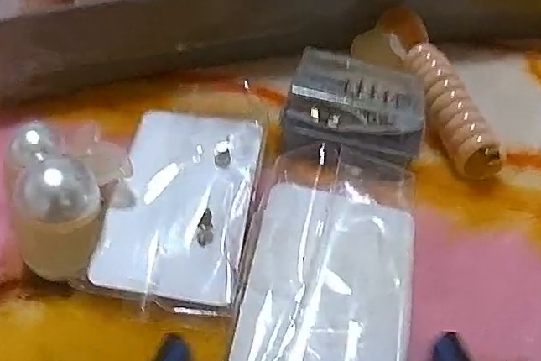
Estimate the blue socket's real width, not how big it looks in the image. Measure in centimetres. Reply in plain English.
I can't find the blue socket in this picture.
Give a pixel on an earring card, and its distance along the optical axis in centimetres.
(184, 207), 14.2 cm
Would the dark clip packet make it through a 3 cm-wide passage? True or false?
false
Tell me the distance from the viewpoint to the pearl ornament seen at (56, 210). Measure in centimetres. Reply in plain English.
The pearl ornament seen at (56, 210) sits 12.1 cm from the camera.
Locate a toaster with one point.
I can't answer that: there isn't a toaster in the photo.
